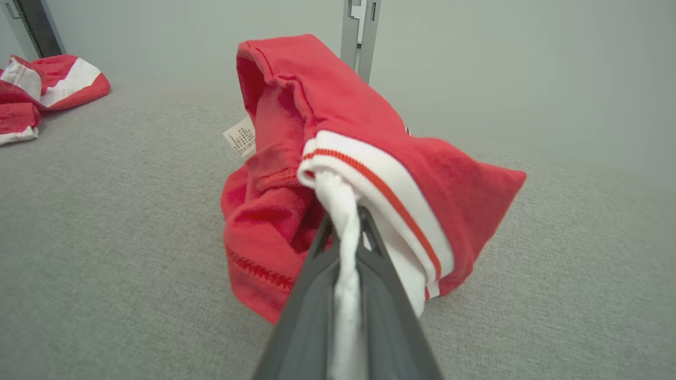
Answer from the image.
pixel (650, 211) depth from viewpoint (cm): 30.3
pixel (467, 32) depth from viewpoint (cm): 58.8
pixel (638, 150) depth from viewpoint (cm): 61.3
